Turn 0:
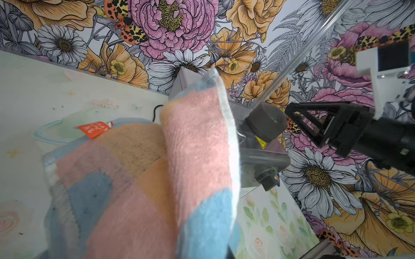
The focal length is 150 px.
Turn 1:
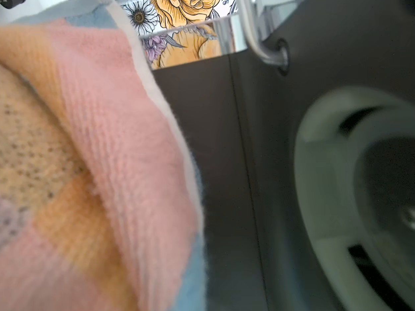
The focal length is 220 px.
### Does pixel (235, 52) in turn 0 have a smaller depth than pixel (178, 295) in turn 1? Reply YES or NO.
NO

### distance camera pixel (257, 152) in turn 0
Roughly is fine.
26 centimetres

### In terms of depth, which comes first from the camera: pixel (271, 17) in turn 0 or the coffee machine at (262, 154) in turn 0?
the coffee machine at (262, 154) in turn 0

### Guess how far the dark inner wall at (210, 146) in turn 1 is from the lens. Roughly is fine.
12 centimetres

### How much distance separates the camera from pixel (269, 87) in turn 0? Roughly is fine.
96 centimetres

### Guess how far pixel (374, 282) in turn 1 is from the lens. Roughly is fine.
9 centimetres

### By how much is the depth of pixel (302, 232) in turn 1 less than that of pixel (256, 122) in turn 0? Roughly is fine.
20 centimetres

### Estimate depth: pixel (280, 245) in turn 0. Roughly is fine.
48 centimetres

